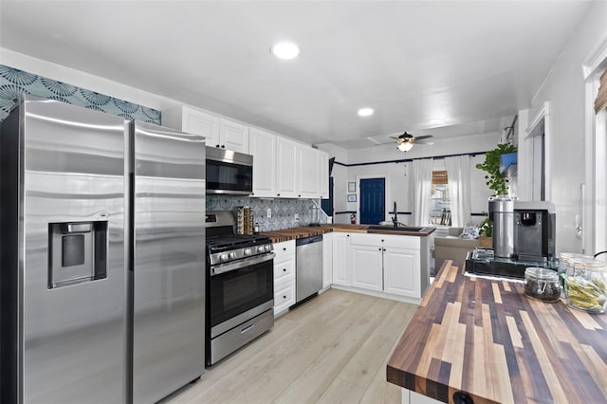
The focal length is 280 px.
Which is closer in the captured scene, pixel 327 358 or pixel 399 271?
pixel 327 358

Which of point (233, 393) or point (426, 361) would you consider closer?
point (426, 361)

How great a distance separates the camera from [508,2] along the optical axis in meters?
1.43

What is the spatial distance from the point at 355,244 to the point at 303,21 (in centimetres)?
299

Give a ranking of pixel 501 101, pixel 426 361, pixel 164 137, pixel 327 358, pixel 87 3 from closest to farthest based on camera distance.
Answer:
1. pixel 426 361
2. pixel 87 3
3. pixel 164 137
4. pixel 327 358
5. pixel 501 101

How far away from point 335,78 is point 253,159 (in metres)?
1.31

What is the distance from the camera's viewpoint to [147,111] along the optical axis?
2662 millimetres

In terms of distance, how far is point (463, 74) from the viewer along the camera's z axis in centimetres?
224

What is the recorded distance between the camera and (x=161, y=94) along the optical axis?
268 cm

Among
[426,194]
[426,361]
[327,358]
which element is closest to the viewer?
[426,361]

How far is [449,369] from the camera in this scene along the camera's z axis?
2.28 feet

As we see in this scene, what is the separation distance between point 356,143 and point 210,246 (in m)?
4.96

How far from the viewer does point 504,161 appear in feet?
11.2

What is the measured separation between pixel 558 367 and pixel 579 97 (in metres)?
1.65

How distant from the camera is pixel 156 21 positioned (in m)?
1.57

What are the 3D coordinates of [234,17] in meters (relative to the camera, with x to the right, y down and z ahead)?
(-0.38, -1.01, 1.54)

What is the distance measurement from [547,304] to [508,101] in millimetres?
2450

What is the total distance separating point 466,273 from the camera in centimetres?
168

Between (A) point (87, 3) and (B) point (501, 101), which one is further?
(B) point (501, 101)

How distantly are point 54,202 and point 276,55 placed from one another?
155cm

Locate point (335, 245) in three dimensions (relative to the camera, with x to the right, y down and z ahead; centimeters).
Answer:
(47, 64, 416)

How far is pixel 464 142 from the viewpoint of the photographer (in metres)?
5.90

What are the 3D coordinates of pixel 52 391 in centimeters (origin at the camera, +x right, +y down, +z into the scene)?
(-123, 93, 138)
